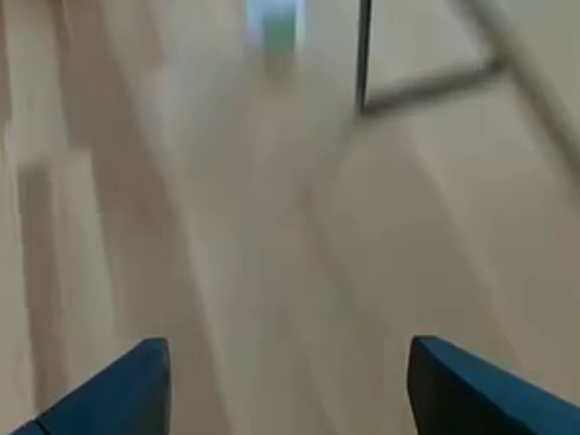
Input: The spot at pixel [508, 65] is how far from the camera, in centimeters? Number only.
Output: 38.2
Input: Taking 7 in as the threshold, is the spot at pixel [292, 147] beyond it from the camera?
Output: Yes.
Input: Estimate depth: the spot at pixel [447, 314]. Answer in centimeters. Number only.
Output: 30.4
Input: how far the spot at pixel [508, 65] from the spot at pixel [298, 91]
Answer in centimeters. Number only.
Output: 12.2
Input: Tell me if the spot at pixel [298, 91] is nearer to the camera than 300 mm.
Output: No.
